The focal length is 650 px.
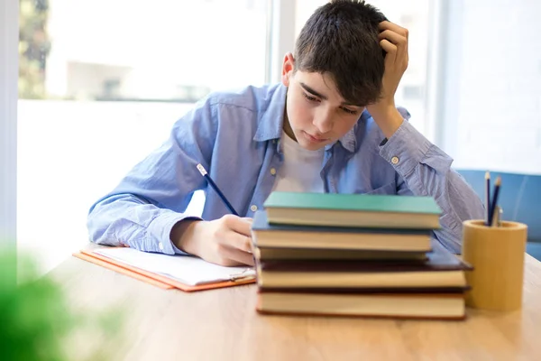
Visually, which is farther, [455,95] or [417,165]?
[455,95]

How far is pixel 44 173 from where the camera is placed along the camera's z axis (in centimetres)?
229

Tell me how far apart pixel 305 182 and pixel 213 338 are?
84 centimetres

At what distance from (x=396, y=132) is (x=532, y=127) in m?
1.18

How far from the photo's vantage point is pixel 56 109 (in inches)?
90.4

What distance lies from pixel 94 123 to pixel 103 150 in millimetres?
103

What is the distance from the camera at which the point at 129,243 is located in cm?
116

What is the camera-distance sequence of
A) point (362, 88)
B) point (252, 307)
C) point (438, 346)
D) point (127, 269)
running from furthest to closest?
point (362, 88) → point (127, 269) → point (252, 307) → point (438, 346)

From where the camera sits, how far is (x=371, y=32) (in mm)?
1291

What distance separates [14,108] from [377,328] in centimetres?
170

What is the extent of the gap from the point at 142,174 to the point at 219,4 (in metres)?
1.24

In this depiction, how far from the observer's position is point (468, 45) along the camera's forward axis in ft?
8.41

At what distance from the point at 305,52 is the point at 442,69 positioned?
5.00 feet

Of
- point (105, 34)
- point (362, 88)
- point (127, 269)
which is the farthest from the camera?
point (105, 34)

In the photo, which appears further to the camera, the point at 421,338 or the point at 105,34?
the point at 105,34

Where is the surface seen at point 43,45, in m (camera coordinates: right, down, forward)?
(-0.78, -0.47, 2.24)

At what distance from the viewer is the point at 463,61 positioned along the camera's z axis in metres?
2.59

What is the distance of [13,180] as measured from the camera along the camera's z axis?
2.12 meters

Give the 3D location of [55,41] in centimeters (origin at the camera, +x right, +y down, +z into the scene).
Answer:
(-75, -49, 228)

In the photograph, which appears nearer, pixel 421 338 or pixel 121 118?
pixel 421 338

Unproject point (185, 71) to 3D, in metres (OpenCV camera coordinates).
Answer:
(-0.32, -0.41, 2.46)

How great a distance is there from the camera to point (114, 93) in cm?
239

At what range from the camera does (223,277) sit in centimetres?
94
